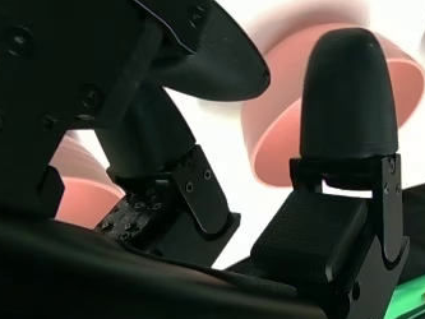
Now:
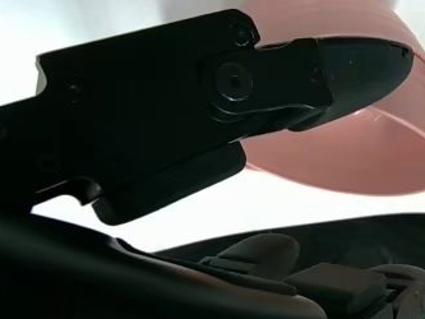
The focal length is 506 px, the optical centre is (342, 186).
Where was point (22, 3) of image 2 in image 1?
hidden
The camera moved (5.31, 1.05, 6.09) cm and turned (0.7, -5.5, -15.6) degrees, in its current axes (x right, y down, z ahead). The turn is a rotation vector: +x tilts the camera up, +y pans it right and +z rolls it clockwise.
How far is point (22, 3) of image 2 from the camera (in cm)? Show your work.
In image 1: hidden, so can't triangulate
Estimated depth ~ 22.0 cm
